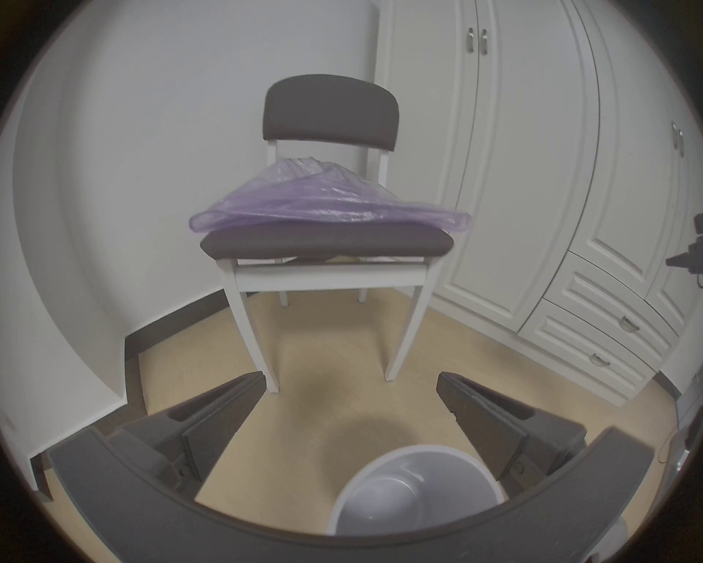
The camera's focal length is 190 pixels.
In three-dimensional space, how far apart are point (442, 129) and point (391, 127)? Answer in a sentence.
I get 19.9 cm.
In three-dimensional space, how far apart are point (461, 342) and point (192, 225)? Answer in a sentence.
I get 84.4 cm.
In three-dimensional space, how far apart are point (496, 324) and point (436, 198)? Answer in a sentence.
I get 54.4 cm.
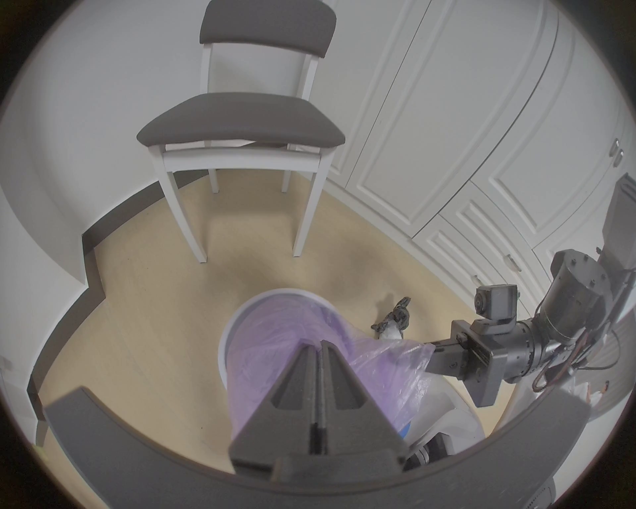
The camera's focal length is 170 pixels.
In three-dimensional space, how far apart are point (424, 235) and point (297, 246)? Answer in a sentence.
I get 55.6 cm.
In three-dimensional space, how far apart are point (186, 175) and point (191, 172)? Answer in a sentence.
I get 3.5 cm.
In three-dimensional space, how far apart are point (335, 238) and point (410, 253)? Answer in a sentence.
I get 40.2 cm.
